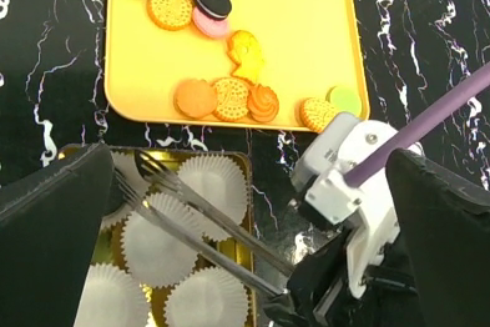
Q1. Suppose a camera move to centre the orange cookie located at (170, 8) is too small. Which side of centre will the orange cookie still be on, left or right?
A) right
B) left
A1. B) left

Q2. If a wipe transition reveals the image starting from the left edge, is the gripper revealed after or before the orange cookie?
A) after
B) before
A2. A) after

